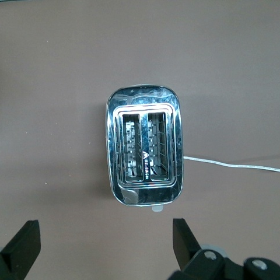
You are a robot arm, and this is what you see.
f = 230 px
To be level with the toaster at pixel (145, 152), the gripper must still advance 30 cm.
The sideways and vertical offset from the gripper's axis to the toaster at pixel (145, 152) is 6 cm right and 0 cm up.
